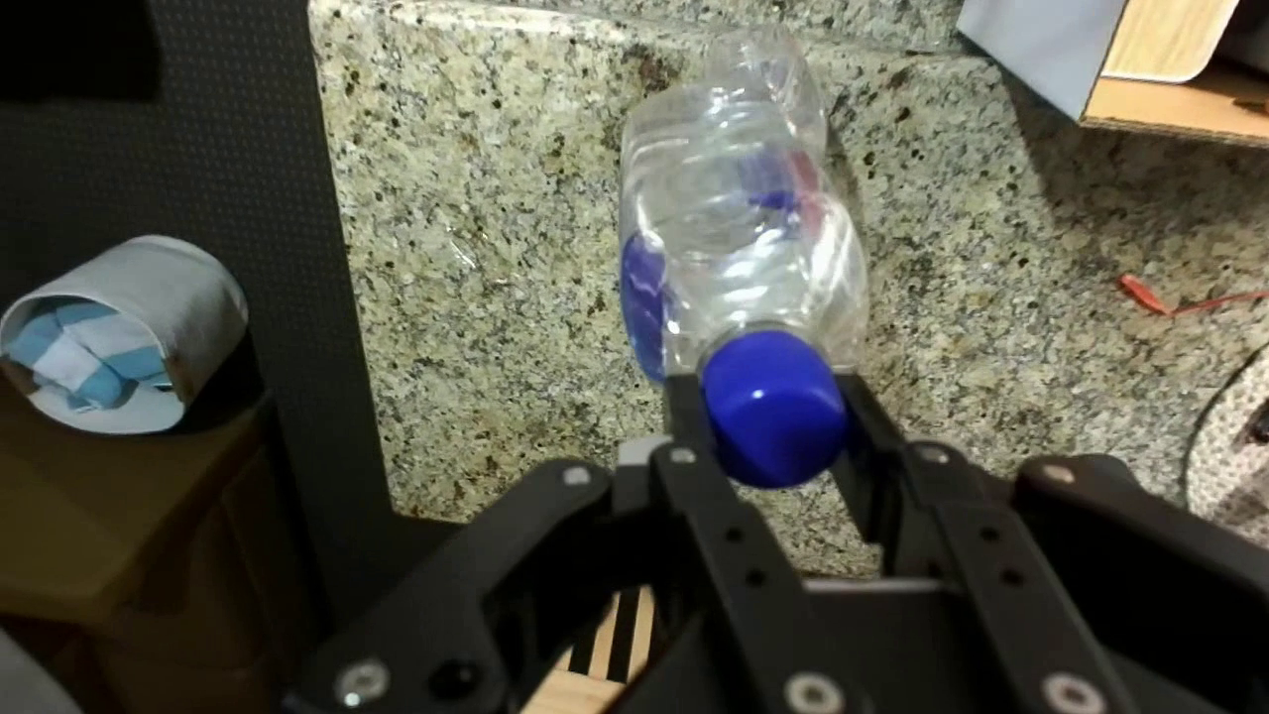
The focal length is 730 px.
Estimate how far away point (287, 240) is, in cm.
172.5
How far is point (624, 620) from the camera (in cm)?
88.9
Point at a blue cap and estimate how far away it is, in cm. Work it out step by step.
Pixel: (773, 398)
Endpoints: (756, 332), (795, 484)
Apparent size = √((795 − 756)² + (484 − 332)²) = 157 px
Actual size ≈ 3.6 cm
Distance from the camera = focal length × actual size / apparent size = 730 × 3.6 / 157 = 16.7 cm
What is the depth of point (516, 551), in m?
0.102
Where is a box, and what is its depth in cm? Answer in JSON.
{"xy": [1192, 87], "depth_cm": 41.6}
